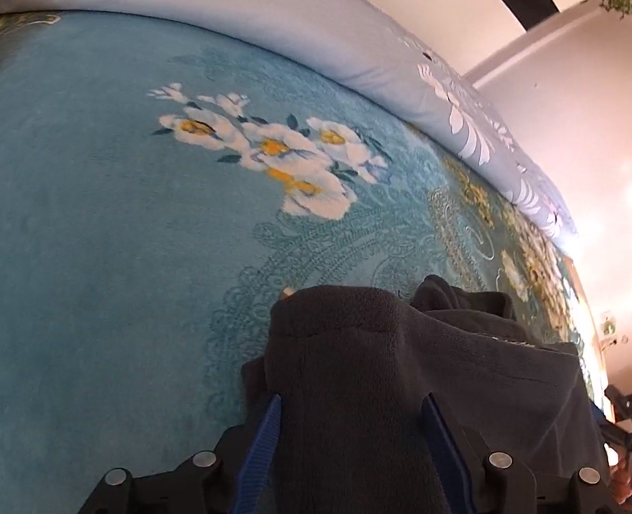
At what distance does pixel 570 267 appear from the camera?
87.4cm

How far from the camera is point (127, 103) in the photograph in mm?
186

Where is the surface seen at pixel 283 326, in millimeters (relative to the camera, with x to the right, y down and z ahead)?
(-13, 28, 125)

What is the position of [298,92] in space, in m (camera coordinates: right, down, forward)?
(-0.022, -0.179, 0.312)

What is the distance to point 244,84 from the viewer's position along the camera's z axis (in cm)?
27.1

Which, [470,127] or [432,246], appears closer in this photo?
[432,246]

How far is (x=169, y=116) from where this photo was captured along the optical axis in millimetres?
202

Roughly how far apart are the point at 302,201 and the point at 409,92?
289 millimetres

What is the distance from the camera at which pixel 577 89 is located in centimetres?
181.0

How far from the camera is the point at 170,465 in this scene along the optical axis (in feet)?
0.336

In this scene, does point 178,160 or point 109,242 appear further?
point 178,160

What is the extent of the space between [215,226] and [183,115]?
10.6 cm

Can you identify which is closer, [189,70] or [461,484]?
[461,484]

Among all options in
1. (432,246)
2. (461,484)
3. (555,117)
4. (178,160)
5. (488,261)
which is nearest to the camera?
(461,484)

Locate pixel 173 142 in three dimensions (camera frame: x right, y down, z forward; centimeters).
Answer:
(-9.7, -8.1, 19.3)

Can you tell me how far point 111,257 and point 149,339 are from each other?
4.7 centimetres

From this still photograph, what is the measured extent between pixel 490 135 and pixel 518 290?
0.402 metres

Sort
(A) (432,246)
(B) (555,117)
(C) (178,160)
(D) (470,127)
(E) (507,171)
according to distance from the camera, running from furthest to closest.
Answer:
1. (B) (555,117)
2. (E) (507,171)
3. (D) (470,127)
4. (A) (432,246)
5. (C) (178,160)

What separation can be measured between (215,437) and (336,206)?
18.7 centimetres

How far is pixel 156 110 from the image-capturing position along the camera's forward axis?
0.198 m

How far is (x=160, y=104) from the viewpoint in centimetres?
20.3

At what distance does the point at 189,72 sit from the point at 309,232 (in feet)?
0.634

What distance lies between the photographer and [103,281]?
0.419 ft
